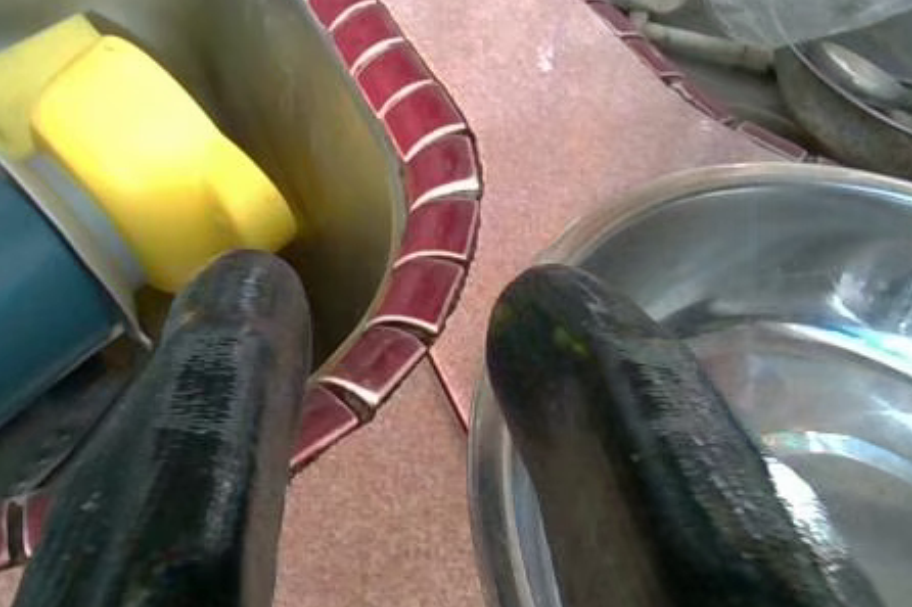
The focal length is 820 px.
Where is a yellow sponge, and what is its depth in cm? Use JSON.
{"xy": [183, 193], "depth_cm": 28.4}
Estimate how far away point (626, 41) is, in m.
0.237
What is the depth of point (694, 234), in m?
0.152
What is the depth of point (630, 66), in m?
0.229
